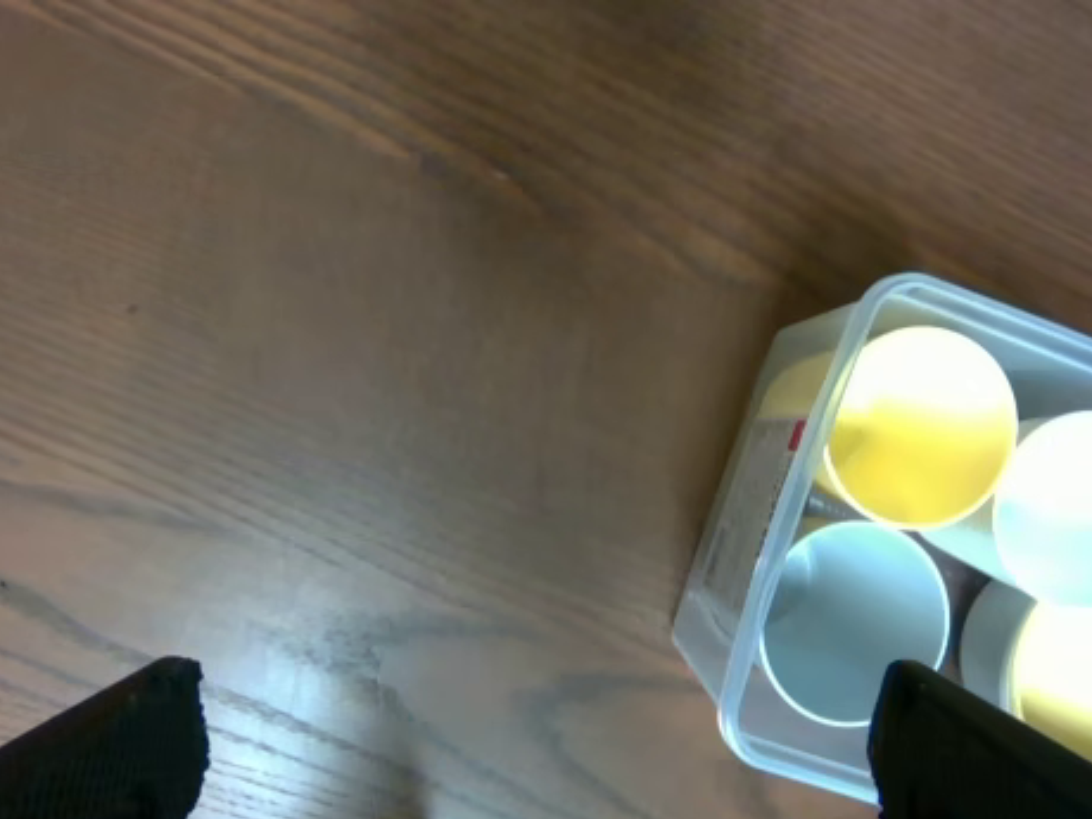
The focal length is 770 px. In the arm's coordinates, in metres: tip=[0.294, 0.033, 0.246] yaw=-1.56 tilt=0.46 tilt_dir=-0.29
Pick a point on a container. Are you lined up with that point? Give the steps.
Container: pixel (1074, 376)
Where the gripper would land: (443, 489)
Error right in the picture ≈ 0.242 m
Error up in the picture ≈ 0.052 m
Picture right, in the arm's axes = (cos(yaw), sin(yaw)) = (cos(-1.56), sin(-1.56)) = (0.011, -1.000)
Picture up, in the arm's axes = (-sin(yaw), cos(yaw)) = (1.000, 0.011)
Move = error right × picture right + error up × picture up = 0.242 × (0.011, -1.000) + 0.052 × (1.000, 0.011) = (0.055, -0.241) m
Goal = tip + move = (0.294, 0.033) + (0.055, -0.241) = (0.349, -0.208) m
Distance to move = √(0.055² + (-0.241)²) = 0.247 m
Lined up (within 0.02 m)? 0.247 ≥ 0.02, so no
